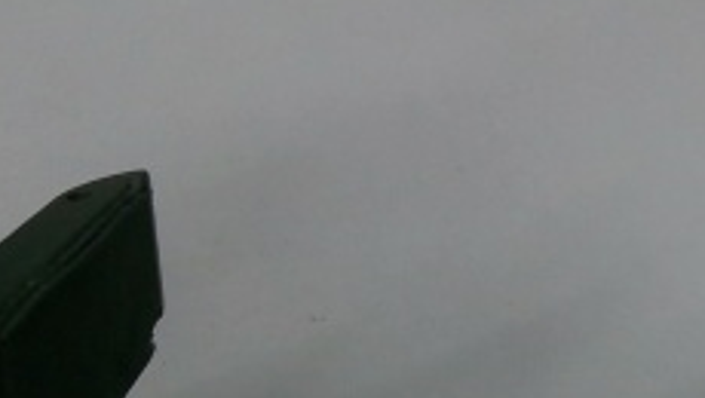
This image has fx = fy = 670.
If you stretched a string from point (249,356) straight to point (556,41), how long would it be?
Just about 11.9 cm.

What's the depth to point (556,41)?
Somewhere near 18.3 cm.

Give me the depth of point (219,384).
Depth: 13.1 cm.

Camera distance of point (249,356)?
The depth is 13.4 cm.

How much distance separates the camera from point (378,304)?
Its depth is about 13.9 cm.

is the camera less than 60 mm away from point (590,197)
no

